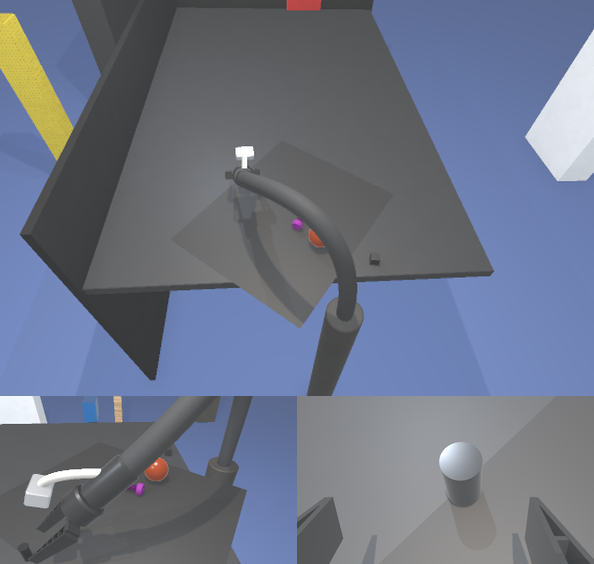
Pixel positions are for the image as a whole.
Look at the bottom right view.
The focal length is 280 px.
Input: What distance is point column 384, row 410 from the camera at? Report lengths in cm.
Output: 16.2 centimeters
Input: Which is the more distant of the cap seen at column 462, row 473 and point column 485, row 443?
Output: Point column 485, row 443
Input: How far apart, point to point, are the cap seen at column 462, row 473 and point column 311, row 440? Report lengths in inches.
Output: 3.8 inches
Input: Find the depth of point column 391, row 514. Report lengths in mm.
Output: 136 millimeters
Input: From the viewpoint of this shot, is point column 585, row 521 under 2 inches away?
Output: No
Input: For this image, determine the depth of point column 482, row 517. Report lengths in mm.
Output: 130 millimeters
